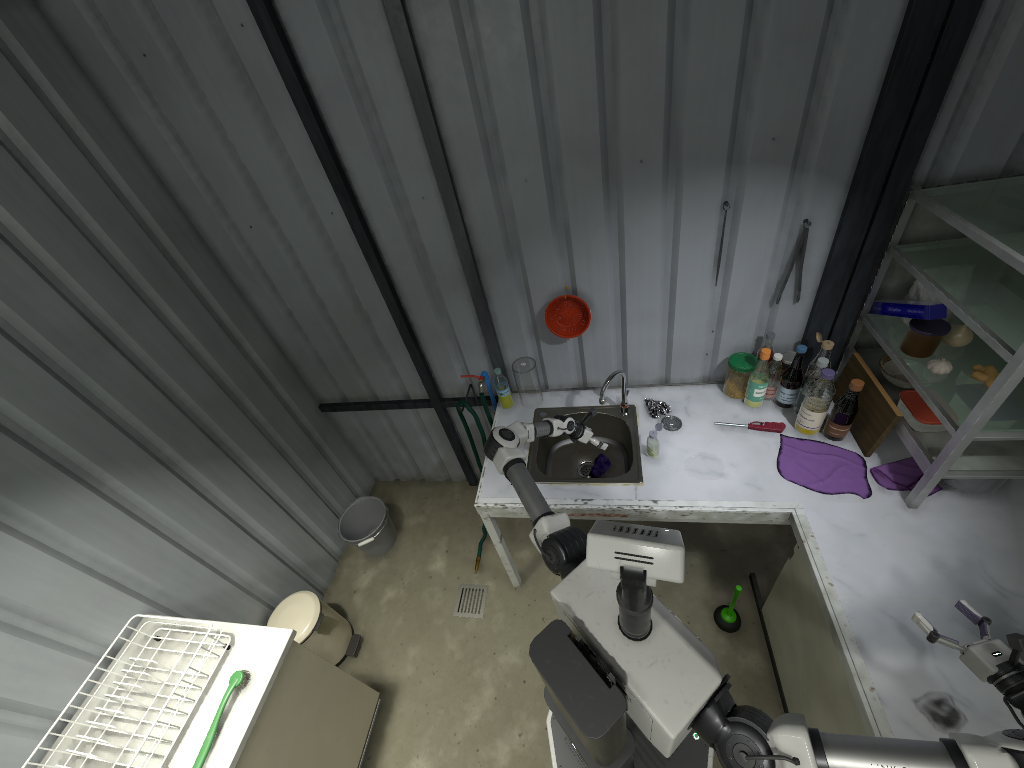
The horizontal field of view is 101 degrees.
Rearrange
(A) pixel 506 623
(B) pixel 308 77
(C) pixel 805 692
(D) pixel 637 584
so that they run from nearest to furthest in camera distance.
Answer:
(D) pixel 637 584 < (B) pixel 308 77 < (C) pixel 805 692 < (A) pixel 506 623

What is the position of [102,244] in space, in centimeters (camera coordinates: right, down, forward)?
(-137.0, -46.7, 141.1)

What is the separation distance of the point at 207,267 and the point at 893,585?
2.634 meters

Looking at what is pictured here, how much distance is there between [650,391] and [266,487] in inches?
73.41

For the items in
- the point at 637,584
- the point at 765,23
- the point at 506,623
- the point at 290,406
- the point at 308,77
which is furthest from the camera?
the point at 290,406

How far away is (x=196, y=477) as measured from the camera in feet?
5.509

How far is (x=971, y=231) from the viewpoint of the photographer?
1.050m

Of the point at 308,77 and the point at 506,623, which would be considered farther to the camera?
the point at 506,623

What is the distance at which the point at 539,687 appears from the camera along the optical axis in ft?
6.018

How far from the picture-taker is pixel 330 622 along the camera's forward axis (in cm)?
197.7

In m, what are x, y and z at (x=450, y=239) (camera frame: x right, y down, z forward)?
(-0.232, -0.546, 1.594)

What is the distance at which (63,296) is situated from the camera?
4.253 feet

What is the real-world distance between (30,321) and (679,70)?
1.977 meters

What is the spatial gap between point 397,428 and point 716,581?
1.825 meters

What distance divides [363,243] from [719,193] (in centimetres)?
126.6

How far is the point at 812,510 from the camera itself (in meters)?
1.388

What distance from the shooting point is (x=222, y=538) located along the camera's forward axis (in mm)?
1761

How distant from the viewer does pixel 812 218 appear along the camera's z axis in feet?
4.486

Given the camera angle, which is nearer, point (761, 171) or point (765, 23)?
point (765, 23)

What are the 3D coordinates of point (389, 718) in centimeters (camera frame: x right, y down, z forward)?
(-54.0, 147.6, 186.0)

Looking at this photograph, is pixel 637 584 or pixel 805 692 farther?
pixel 805 692

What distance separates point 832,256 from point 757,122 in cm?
53.1

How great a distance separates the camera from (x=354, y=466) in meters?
2.664
